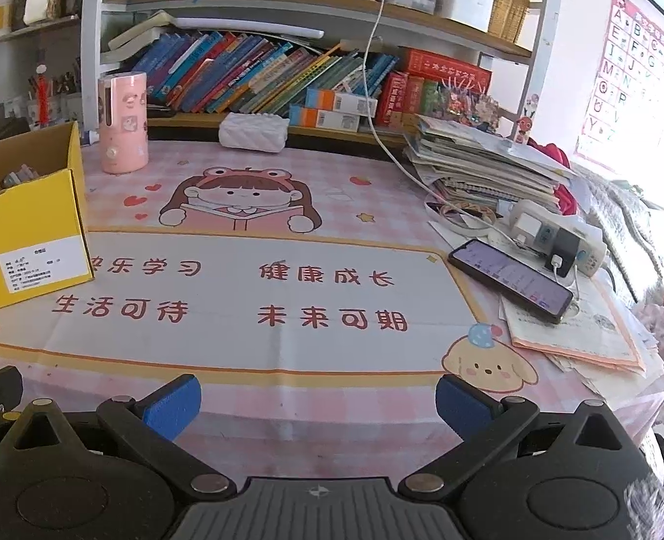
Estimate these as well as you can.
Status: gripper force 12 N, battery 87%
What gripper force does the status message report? The reported gripper force is 12 N.
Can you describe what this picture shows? A robot gripper with blue pads faces a desk covered by a pink cartoon cloth with Chinese writing, with a yellow box, a pink cup, a phone, stacked papers and a shelf of books around it.
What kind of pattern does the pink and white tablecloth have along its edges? It has a pink and white checked pattern.
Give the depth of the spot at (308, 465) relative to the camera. Roughly 0.213 m
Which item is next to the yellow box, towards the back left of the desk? A pink cup-like container stands next to the yellow box.
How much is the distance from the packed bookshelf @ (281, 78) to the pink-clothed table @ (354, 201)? Roughly 0.380 m
